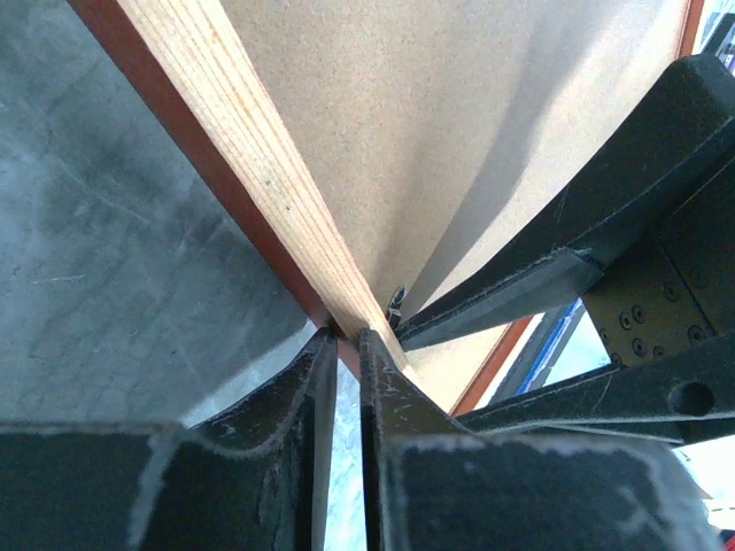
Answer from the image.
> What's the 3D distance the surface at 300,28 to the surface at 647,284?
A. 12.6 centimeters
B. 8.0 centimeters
A
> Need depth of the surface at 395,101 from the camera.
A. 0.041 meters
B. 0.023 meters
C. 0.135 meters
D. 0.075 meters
C
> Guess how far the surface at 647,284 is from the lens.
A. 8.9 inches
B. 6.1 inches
B
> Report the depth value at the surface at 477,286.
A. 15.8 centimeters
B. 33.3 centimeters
A
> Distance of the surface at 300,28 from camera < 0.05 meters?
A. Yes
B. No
B
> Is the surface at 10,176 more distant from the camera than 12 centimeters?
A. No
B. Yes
A
